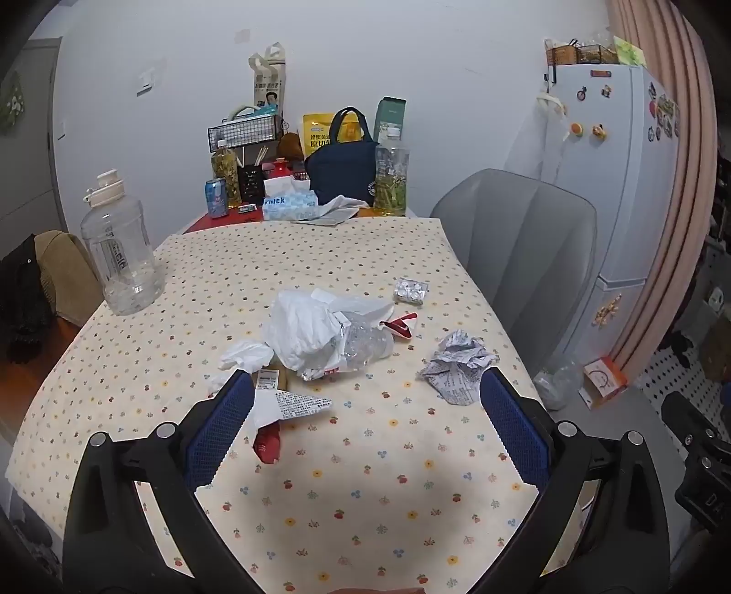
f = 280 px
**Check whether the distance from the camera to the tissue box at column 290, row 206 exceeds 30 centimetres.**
Yes.

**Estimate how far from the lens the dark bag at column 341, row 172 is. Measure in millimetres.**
The camera is 722 millimetres from the dark bag at column 341, row 172.

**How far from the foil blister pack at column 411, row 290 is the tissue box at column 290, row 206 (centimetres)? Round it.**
Looks like 42 centimetres.

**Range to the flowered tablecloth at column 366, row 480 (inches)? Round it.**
7 inches or so.

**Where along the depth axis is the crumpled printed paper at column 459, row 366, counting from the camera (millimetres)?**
About 241 millimetres.

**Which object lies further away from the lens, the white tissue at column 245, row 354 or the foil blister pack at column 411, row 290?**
That's the foil blister pack.

